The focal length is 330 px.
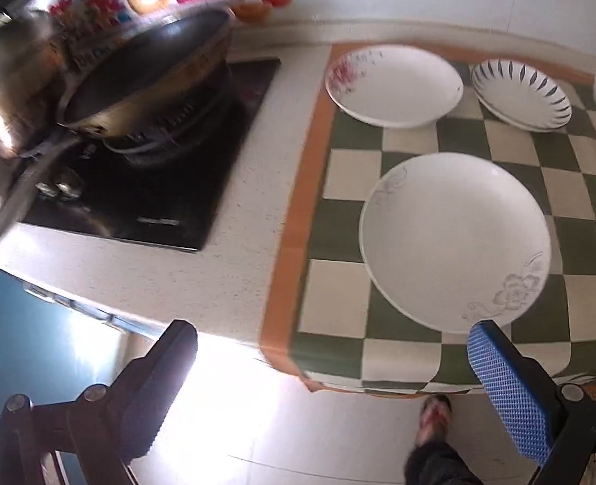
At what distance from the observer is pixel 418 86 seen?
1.422 feet

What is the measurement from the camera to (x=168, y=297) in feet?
1.118

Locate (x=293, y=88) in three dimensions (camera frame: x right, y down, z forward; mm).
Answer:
(-10, -240, 476)

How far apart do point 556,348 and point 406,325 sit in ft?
0.510

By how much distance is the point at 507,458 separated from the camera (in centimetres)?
70.9

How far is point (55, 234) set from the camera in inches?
17.11

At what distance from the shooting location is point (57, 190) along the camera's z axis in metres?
0.461

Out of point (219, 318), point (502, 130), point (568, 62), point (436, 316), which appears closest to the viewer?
point (436, 316)

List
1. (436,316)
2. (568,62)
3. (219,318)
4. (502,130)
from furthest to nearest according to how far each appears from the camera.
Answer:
1. (568,62)
2. (502,130)
3. (219,318)
4. (436,316)

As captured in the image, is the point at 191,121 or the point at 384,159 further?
the point at 191,121

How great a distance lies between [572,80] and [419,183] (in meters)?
0.444

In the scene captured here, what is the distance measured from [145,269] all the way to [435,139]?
15.54 inches

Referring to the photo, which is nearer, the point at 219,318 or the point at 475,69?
the point at 219,318

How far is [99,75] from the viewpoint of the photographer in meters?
0.442

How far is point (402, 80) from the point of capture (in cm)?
44.5

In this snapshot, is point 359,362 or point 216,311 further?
point 216,311

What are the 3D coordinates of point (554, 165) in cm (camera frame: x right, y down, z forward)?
(33.4, -9.8, 32.3)

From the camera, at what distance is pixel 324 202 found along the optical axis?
36.2 centimetres

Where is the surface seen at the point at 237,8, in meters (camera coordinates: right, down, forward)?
(-0.126, -0.434, 0.497)

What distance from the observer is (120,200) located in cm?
42.7

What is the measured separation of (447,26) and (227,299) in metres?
0.569

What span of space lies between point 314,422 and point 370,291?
80.2 centimetres

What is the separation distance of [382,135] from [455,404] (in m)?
0.869
